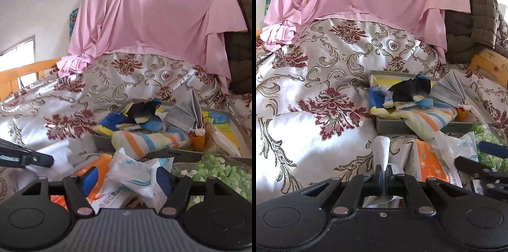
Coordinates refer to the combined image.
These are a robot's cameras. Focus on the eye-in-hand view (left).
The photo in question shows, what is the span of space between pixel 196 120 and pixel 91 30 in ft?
3.604

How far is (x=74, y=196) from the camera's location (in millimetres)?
64

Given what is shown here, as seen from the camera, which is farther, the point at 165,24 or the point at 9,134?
the point at 165,24

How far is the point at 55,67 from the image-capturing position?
0.733m

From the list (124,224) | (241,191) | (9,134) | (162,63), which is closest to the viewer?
(124,224)

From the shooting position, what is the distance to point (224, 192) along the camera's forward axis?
64 mm

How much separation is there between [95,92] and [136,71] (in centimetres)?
20.7

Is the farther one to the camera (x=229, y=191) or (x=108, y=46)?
(x=108, y=46)

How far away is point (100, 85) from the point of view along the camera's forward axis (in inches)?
21.83

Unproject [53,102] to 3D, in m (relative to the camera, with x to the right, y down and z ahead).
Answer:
(-0.225, -0.076, 0.405)

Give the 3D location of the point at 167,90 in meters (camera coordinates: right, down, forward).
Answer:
(0.155, -0.134, 0.512)

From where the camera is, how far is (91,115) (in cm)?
43.5

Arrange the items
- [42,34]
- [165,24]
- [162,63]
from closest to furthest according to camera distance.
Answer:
[162,63] < [165,24] < [42,34]

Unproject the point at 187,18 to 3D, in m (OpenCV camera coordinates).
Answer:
(0.426, -0.758, 0.730)

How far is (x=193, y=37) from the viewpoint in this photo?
0.772 meters

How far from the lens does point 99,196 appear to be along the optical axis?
16.2cm

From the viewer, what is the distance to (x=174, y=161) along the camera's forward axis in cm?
25.0

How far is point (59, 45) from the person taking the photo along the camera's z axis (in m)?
1.109

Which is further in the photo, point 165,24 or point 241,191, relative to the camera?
point 165,24

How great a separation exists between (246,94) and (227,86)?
4.17 inches

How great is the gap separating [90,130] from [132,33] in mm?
843

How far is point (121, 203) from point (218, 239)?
0.479ft

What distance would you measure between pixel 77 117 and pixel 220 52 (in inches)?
28.29
